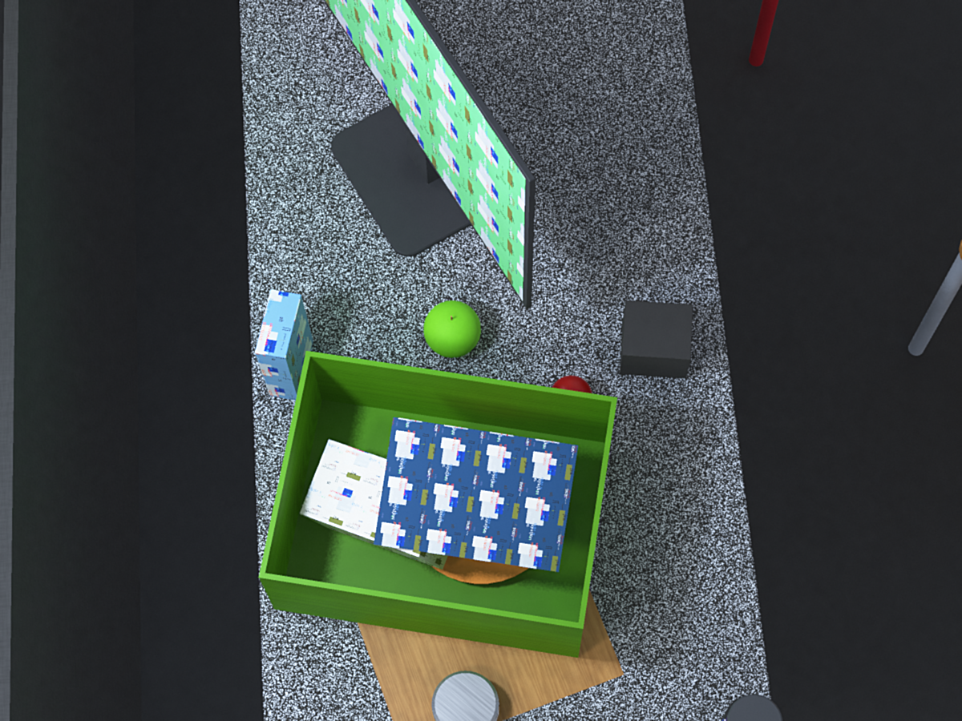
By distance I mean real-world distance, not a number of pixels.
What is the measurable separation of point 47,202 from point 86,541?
519mm

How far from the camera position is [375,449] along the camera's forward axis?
2595 mm

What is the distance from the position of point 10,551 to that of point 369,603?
0.463 m

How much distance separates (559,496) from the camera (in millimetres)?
2418

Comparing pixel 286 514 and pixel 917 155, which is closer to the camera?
pixel 286 514

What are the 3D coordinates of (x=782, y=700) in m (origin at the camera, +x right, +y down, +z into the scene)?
(0.515, 0.580, 3.302)

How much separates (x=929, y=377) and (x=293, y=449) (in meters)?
1.491

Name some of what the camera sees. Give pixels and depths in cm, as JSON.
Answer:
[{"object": "box", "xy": [656, 339], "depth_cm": 256.9}]

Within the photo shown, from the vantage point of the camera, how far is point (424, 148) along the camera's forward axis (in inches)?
101.30

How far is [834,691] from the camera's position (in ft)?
10.846

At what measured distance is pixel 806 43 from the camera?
3747 millimetres

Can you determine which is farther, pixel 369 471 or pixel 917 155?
pixel 917 155

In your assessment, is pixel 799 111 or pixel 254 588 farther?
pixel 799 111

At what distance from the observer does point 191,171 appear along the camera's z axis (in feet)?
12.031

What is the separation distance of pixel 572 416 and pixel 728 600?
1.028 ft

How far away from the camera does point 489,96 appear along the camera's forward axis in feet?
9.133

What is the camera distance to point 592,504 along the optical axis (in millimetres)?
2565

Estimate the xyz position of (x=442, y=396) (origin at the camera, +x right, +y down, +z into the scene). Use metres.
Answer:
(-0.051, 0.048, 2.529)
